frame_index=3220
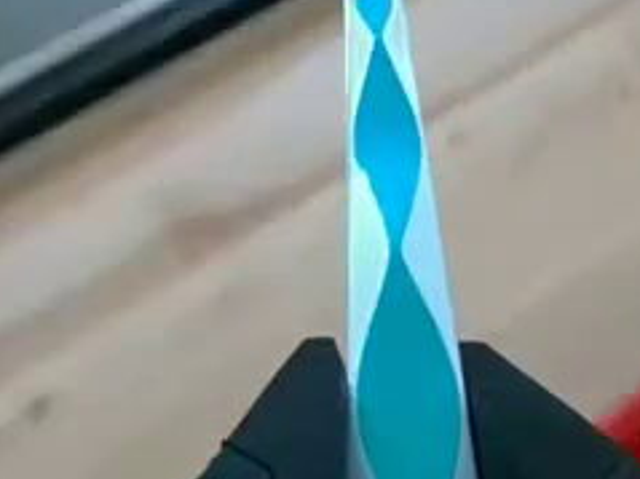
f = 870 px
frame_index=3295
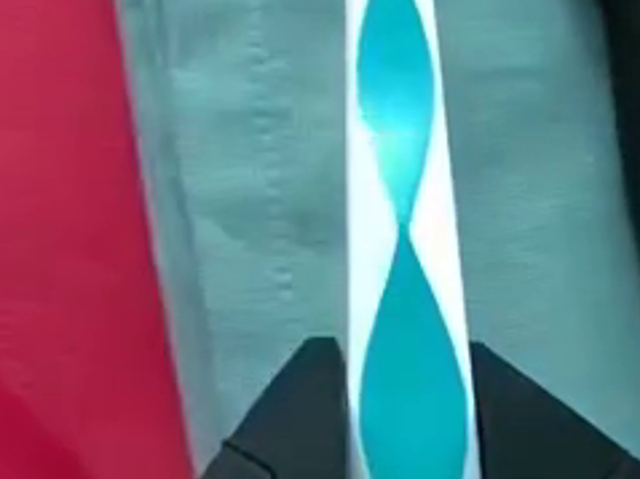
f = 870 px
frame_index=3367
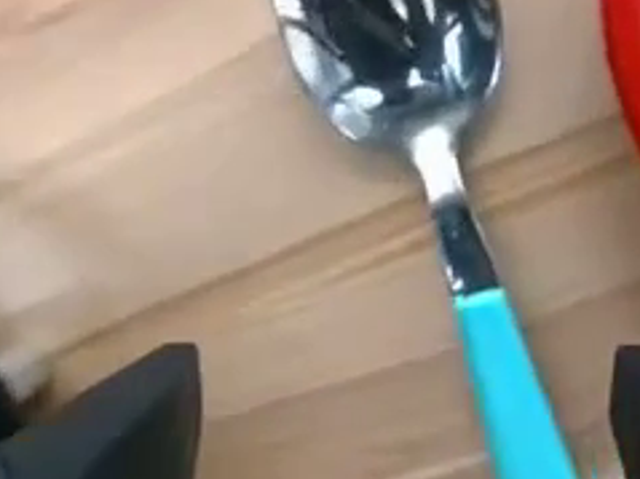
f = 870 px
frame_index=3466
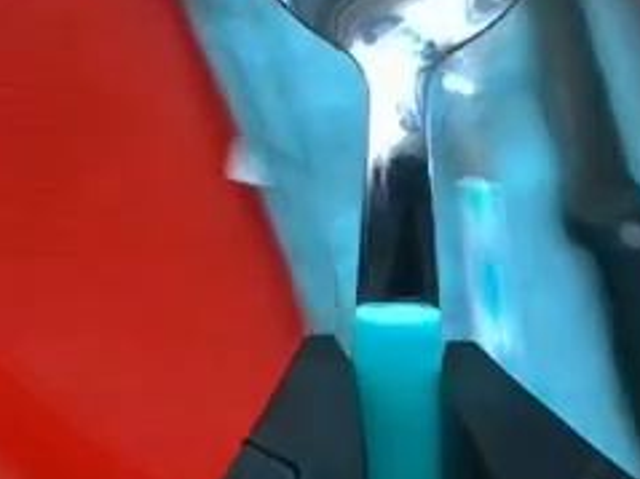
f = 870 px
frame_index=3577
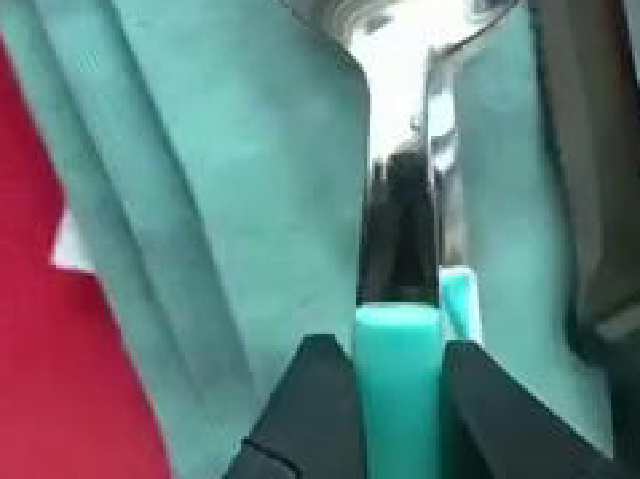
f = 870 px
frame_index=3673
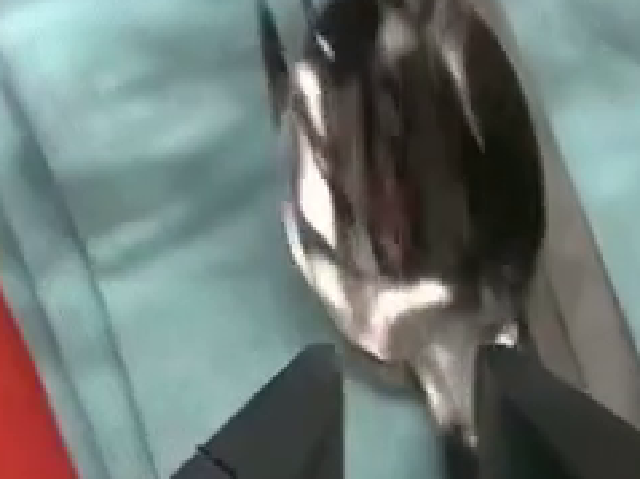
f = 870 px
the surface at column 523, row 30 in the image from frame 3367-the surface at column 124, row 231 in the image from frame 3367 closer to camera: The surface at column 523, row 30 in the image from frame 3367
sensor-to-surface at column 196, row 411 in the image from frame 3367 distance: 109 mm
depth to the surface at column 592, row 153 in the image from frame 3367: 169 mm
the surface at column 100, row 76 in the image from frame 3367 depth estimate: 186 mm
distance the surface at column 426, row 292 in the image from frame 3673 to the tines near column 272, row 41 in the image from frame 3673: 45 mm
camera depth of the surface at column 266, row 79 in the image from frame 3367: 179 mm
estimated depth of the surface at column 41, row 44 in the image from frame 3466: 169 mm
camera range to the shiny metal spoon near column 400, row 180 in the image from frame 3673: 132 mm
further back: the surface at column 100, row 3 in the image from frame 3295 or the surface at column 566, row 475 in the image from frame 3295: The surface at column 100, row 3 in the image from frame 3295
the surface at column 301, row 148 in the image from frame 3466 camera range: 183 mm
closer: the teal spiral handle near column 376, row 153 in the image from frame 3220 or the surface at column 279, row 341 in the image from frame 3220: The teal spiral handle near column 376, row 153 in the image from frame 3220
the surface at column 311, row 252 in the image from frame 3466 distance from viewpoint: 189 mm
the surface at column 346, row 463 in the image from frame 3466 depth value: 73 mm
